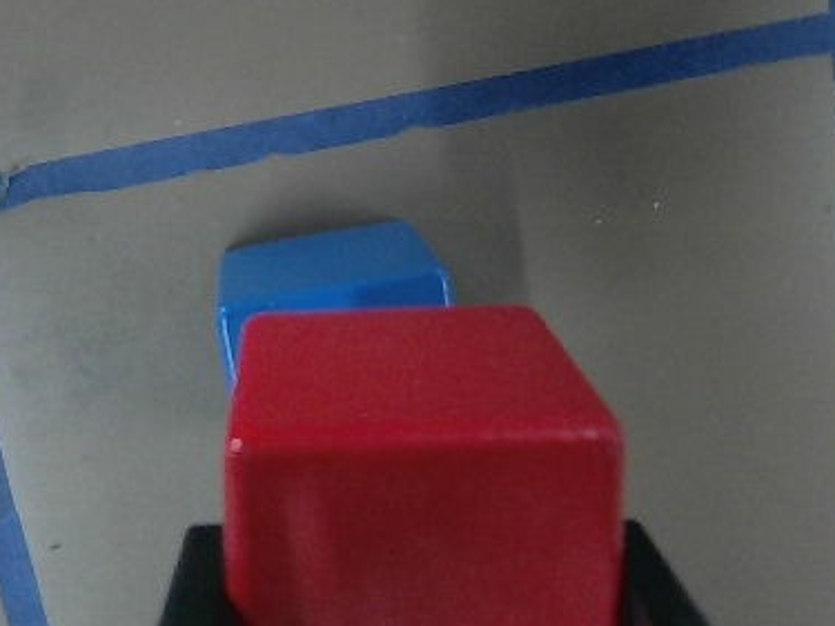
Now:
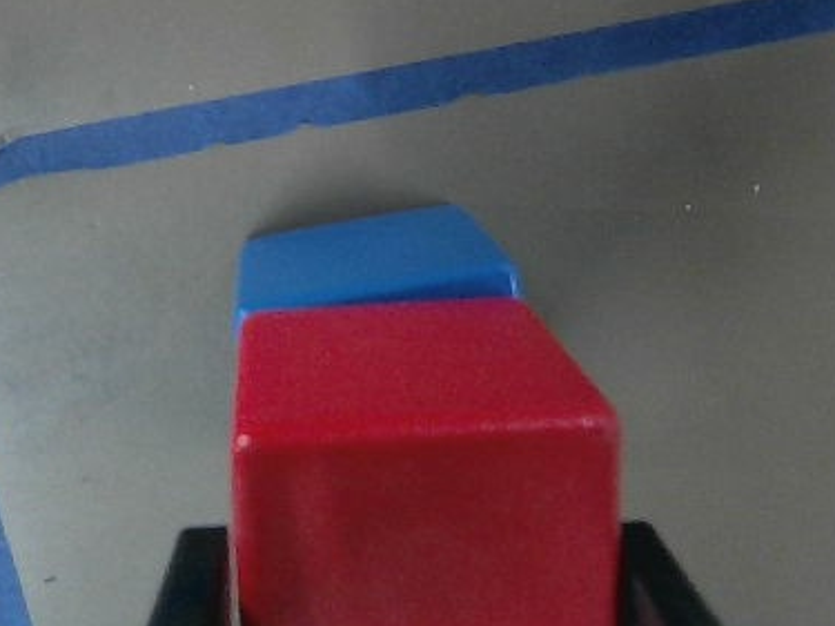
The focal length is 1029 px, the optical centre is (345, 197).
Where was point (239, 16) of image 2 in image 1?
[218, 62]
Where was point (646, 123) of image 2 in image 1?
[562, 151]
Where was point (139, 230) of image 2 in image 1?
[132, 243]
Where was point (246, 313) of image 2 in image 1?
[226, 314]
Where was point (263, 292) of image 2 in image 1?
[241, 296]
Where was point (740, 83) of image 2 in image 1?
[640, 117]
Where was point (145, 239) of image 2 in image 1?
[138, 251]
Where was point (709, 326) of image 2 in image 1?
[618, 323]
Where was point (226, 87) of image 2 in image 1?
[206, 122]
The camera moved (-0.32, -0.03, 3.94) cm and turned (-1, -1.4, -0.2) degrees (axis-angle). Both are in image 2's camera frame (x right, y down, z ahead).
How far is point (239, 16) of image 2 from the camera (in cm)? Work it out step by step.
Match in image 1: (218, 62)
Lens distortion: small
Without the rotation = (218, 62) rotated by (1, 1.4, 0.2) degrees = (244, 44)
Parallax in y = 44 - 16 = 28 px
Pixels from centre = 44 - 197 = -153 px
Depth = (focal length * move down - pixels from centre * move ahead) / parallax = (1029 * (-0.03) - (-153) * 3.94) / 28 = (-30.87 - (-602.82)) / 28 = 571.95 / 28 = 20.4 cm
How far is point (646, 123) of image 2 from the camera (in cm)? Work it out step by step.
Match in image 1: (562, 151)
Lens distortion: small
Without the rotation = (562, 151) rotated by (1, 1.4, 0.2) degrees = (589, 133)
Parallax in x = 589 - 646 = -57 px
Pixels from centre = 589 - 345 = 244 px
Depth = (focal length * move right - pixels from centre * move ahead) / parallax = (1029 * (-0.32) - 244 * 3.94) / (-57) = (-329.28 - 961.36) / (-57) = -1290.64 / (-57) = 22.6 cm
